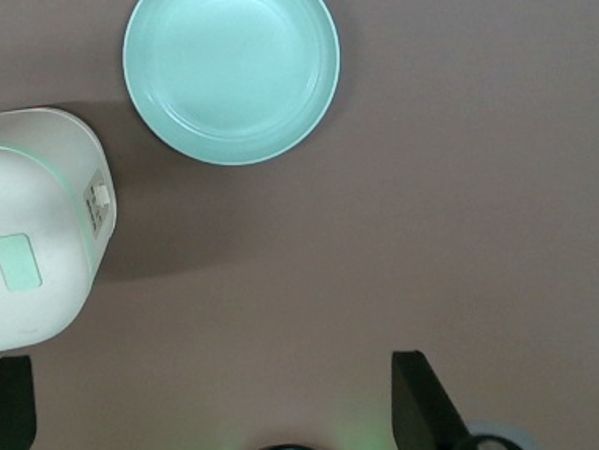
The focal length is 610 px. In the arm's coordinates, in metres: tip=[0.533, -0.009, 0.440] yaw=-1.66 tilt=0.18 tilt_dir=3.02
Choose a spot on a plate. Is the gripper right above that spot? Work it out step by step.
Plate: at (230, 38)
Where the gripper would land: (249, 54)
Offset right in the image ≈ -0.018 m
Offset up in the image ≈ 0.015 m
Image right, in the arm's axes = (cos(yaw), sin(yaw)) = (cos(-1.66), sin(-1.66)) = (-0.089, -0.996)
Image up, in the arm's axes = (-sin(yaw), cos(yaw)) = (0.996, -0.089)
Move = offset right × image right + offset up × image up = -0.018 × (-0.089, -0.996) + 0.015 × (0.996, -0.089) = (0.017, 0.017) m
Target = tip + move = (0.533, -0.009) + (0.017, 0.017) = (0.550, 0.008) m
Distance to move = √(0.017² + 0.017²) = 0.024 m
Lined up (within 0.02 m)? 0.024 ≥ 0.02, so no
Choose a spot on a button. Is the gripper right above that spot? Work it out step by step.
Button: at (14, 250)
Where the gripper would land: (249, 54)
Offset right in the image ≈ -0.169 m
Offset up in the image ≈ -0.107 m
Image right, in the arm's axes = (cos(yaw), sin(yaw)) = (cos(-1.66), sin(-1.66)) = (-0.089, -0.996)
Image up, in the arm's axes = (-sin(yaw), cos(yaw)) = (0.996, -0.089)
Move = offset right × image right + offset up × image up = -0.169 × (-0.089, -0.996) + (-0.107) × (0.996, -0.089) = (-0.092, 0.178) m
Target = tip + move = (0.533, -0.009) + (-0.092, 0.178) = (0.441, 0.169) m
Distance to move = √((-0.092)² + 0.178²) = 0.200 m
Lined up (within 0.02 m)? 0.200 ≥ 0.02, so no
